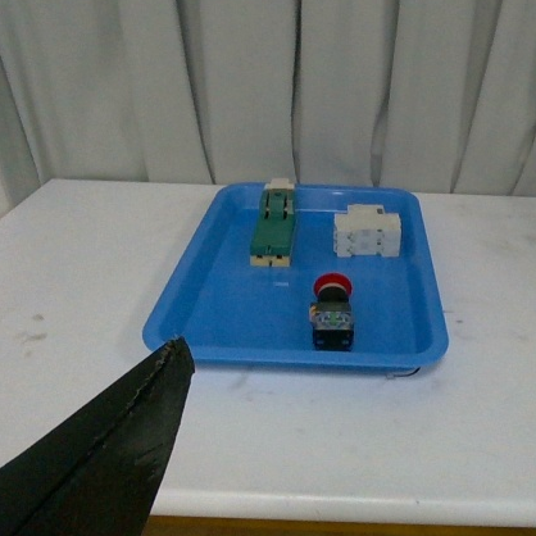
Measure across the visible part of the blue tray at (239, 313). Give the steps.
True size ≈ 25.9 cm
Edge pixels: (175, 269), (435, 283)
Apparent size = √((435 − 175)² + (283 − 269)²) = 260 px
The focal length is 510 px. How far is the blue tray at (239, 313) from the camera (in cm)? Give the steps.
Distance from the camera = focal length × true size ÷ apparent size = 510 × 25.9 ÷ 260 = 50.8 cm
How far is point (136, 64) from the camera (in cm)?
63.3
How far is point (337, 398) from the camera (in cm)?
41.9
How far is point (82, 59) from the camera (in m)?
0.637
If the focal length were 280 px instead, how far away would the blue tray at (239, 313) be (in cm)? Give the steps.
Distance from the camera = focal length × true size ÷ apparent size = 280 × 25.9 ÷ 260 = 27.9 cm
